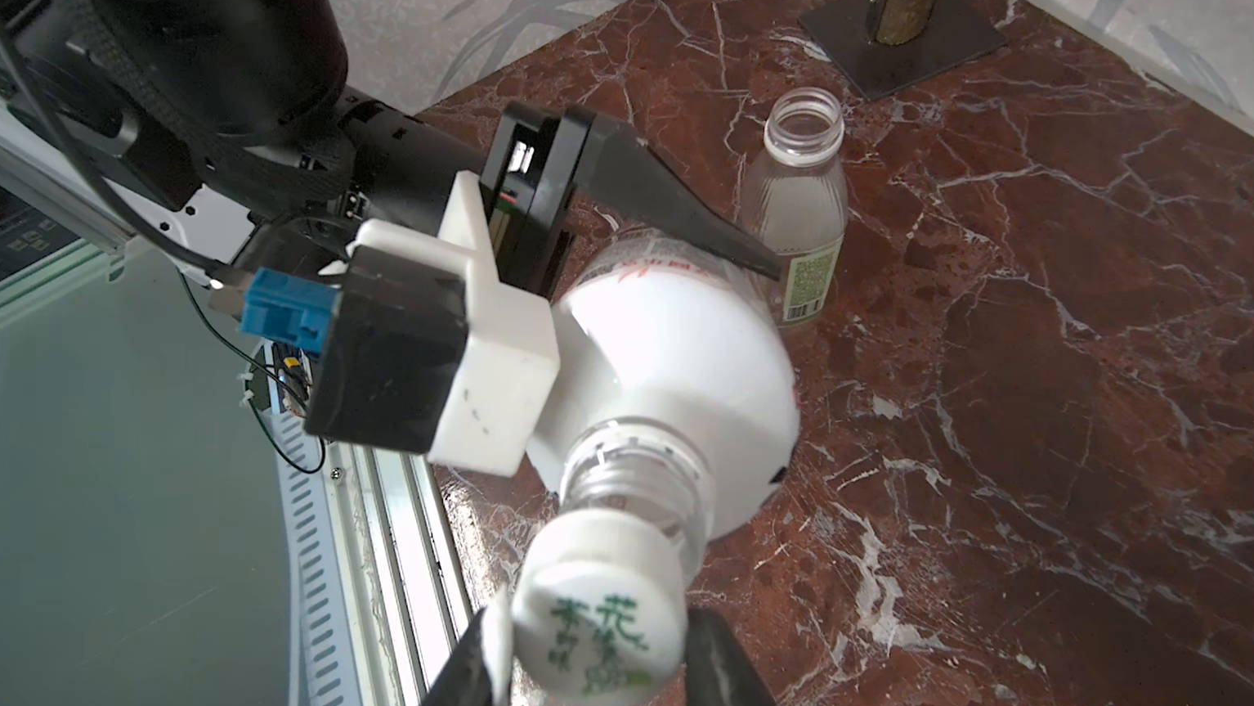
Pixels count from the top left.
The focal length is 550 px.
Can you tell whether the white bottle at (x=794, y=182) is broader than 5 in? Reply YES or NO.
NO.
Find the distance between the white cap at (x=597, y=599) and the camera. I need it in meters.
0.082 m.
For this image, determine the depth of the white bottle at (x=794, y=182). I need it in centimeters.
31.0 cm.
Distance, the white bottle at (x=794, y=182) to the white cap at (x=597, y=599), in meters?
0.277 m.
